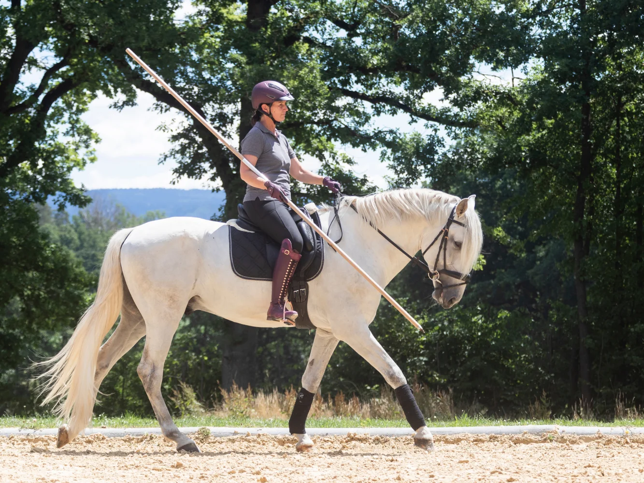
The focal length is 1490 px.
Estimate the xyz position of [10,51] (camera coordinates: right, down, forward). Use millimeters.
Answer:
(-8522, -5207, 40769)

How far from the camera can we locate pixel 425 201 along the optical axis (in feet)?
45.7

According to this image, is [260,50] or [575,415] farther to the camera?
[260,50]

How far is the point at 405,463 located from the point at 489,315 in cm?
4151

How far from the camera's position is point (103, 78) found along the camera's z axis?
3590 centimetres

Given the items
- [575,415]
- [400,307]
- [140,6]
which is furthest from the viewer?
[140,6]

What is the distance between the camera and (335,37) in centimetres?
4269

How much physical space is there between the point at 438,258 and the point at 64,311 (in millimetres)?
29678

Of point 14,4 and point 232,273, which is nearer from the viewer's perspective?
point 232,273

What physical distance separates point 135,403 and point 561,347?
57.0ft

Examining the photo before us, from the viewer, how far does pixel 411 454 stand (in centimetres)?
1250

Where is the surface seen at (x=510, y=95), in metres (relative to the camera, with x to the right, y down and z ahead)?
(4.91, -3.79, 38.73)

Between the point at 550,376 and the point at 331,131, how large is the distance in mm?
11460

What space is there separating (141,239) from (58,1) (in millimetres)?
22808

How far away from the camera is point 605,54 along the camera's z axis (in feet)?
115

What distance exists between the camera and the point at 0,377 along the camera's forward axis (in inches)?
1705

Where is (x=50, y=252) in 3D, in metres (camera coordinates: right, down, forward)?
(-7.60, 0.30, 41.68)

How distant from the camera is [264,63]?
119 ft

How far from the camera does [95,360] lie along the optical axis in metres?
13.5

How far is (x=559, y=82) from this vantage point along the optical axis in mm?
34321

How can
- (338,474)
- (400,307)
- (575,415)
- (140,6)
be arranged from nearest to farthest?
(338,474) → (400,307) → (575,415) → (140,6)

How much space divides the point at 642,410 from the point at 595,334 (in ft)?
43.5

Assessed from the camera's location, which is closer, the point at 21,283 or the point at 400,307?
the point at 400,307
